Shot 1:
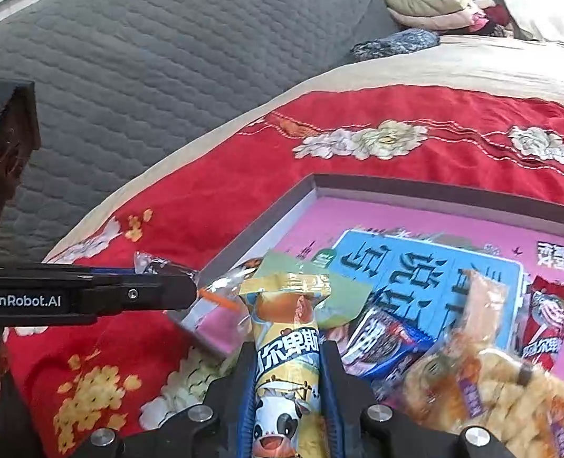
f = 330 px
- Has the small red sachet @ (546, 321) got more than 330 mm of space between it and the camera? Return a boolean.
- false
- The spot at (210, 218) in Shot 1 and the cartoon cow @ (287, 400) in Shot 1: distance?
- 322 mm
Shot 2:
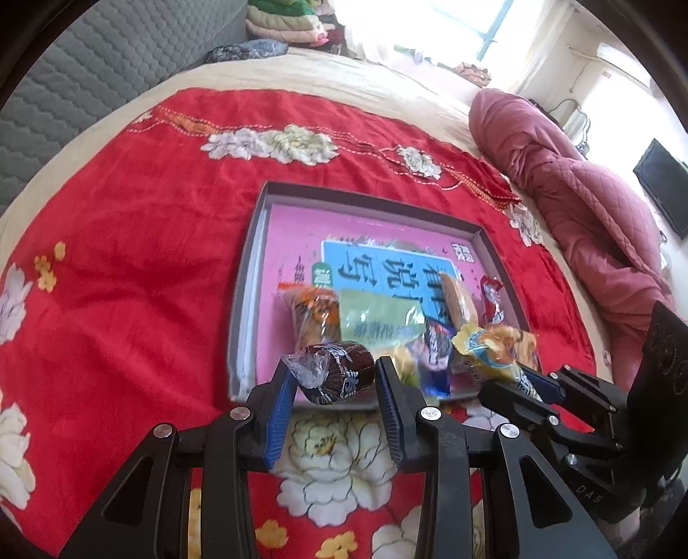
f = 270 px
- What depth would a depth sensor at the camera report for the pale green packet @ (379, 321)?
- 185 mm
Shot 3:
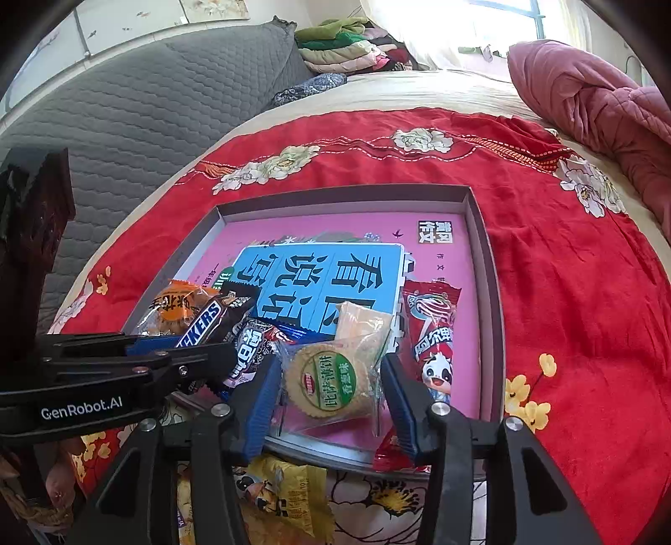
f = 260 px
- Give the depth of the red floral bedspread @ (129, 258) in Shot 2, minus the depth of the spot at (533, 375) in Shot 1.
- 92 mm
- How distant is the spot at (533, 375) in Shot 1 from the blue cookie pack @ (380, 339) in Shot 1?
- 92 mm
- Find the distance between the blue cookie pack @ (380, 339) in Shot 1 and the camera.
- 173 mm
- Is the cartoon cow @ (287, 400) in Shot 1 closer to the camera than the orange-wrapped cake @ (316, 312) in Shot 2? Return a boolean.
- true
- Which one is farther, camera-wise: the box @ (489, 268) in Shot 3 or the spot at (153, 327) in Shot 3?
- the spot at (153, 327) in Shot 3
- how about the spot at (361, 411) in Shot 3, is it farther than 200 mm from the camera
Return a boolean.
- false
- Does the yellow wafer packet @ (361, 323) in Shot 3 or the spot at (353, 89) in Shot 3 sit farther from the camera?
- the spot at (353, 89) in Shot 3
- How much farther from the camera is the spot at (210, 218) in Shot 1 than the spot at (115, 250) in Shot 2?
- 208 mm
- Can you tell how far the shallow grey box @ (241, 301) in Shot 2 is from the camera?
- 190 mm
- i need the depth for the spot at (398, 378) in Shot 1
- 151 mm
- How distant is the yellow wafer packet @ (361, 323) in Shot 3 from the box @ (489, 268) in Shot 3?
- 91 mm
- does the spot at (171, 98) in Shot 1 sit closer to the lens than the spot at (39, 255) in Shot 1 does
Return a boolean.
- false
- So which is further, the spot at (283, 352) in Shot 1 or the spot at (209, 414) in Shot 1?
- the spot at (283, 352) in Shot 1
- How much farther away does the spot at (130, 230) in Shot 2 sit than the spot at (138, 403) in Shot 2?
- 67 mm
